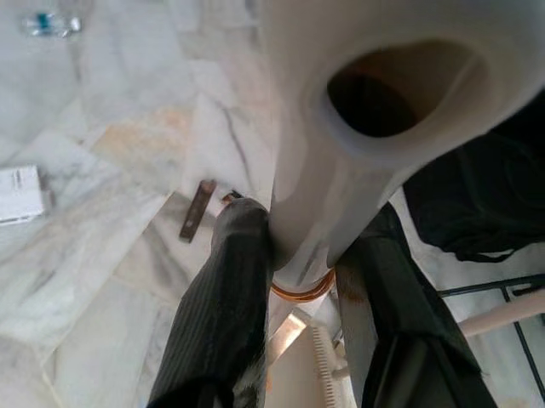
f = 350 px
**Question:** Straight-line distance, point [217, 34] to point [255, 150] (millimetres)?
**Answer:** Straight line: 432 millimetres.

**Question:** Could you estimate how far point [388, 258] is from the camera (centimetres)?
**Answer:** The camera is 6.7 centimetres from point [388, 258].

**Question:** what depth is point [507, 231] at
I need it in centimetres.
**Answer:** 102.8 centimetres from the camera.

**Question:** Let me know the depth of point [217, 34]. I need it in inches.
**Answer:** It's roughly 43.2 inches from the lens.

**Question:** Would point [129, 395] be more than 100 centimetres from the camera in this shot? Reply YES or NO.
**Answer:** NO.

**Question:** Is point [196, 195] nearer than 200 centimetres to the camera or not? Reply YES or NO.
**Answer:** YES.

